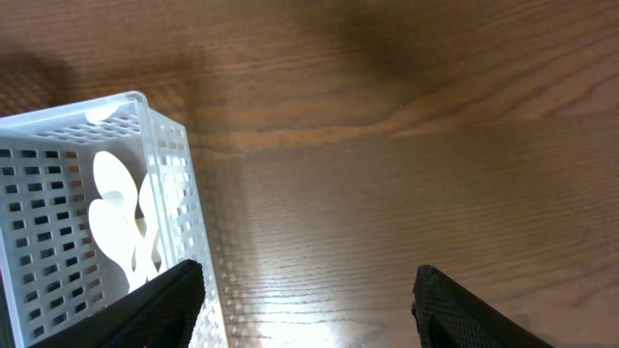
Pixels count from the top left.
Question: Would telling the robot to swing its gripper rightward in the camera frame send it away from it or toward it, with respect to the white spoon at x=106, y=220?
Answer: away from it

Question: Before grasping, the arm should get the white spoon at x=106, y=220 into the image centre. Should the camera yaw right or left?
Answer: left

